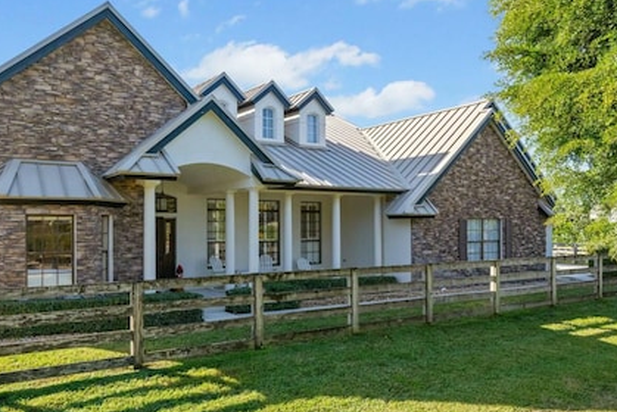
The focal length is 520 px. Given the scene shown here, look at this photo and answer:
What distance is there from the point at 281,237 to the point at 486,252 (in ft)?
25.3

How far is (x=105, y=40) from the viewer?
13.5m

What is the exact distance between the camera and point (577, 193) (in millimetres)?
8827

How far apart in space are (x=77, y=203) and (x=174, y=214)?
5.06 m

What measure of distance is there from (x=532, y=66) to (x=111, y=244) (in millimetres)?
10199

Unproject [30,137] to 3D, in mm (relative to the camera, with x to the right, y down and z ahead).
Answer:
(-6850, -1696, 12208)

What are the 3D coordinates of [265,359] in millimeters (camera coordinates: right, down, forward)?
(-684, 2433, 8097)

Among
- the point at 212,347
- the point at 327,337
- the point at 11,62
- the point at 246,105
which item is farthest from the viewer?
the point at 246,105

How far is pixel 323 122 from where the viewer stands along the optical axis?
769 inches

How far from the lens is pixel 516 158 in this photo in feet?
66.9

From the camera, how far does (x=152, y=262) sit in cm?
1306

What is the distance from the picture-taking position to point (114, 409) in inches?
230

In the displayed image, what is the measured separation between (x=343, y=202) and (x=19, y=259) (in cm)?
1232

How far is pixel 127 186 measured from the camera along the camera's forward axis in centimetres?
1348

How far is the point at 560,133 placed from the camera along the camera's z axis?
8881mm

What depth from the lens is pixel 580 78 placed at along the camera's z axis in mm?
7429

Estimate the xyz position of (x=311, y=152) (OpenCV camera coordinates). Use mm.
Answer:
(52, -1895, 18743)

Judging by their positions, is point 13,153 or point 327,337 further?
point 13,153

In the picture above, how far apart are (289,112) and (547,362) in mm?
13083

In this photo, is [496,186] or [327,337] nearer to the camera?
[327,337]

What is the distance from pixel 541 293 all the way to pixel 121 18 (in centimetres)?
1405

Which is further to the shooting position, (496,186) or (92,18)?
(496,186)

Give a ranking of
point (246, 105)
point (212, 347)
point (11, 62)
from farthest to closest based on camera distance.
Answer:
point (246, 105) > point (11, 62) > point (212, 347)
